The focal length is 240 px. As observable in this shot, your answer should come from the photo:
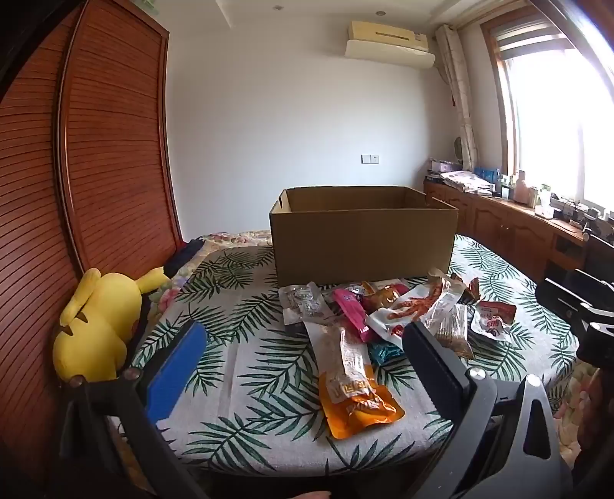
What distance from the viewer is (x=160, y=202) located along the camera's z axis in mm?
1028

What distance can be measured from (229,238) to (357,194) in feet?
3.23

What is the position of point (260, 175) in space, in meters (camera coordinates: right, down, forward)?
(-0.406, -0.726, 2.035)

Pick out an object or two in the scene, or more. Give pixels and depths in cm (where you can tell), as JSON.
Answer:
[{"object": "open cardboard box", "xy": [365, 245], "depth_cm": 34.8}, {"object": "bed", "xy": [238, 384], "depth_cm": 20.7}, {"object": "yellow plush toy", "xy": [95, 323]}, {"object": "orange pouch", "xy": [356, 387], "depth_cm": 18.0}, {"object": "wooden wardrobe", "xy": [107, 154]}]

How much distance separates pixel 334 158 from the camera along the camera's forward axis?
2011 mm

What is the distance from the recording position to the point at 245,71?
5.292 ft

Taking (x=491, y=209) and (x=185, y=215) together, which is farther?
(x=185, y=215)

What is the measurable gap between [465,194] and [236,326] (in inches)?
73.75

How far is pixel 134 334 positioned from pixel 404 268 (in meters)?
0.68

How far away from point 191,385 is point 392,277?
334mm

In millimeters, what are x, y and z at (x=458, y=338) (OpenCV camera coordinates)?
(170, 92, 211)

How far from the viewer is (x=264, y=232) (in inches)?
57.45

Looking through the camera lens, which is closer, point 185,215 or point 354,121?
point 354,121

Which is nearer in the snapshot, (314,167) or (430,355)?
(430,355)

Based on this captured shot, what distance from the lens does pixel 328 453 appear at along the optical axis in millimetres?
135

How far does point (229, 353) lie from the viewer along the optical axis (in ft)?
0.81

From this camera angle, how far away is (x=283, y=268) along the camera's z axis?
0.37 m

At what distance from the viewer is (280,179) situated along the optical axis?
2062mm
